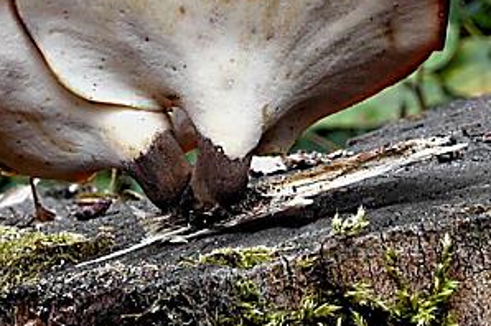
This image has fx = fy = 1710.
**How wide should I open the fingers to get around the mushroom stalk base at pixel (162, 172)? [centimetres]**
approximately 1.3 cm

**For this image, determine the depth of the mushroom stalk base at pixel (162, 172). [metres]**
approximately 0.364 m

